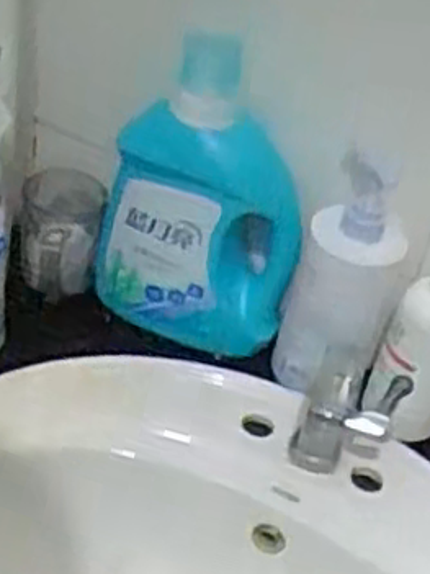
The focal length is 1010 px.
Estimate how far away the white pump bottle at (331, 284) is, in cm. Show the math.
Edge pixels: (367, 156), (295, 391)
Real span ≈ 20.9 cm
Span in the image = √((367 − 295)² + (391 − 156)²) = 246 px
Distance = focal length × real span ÷ span in the image = 1010 × 20.9 ÷ 246 = 85.8 cm
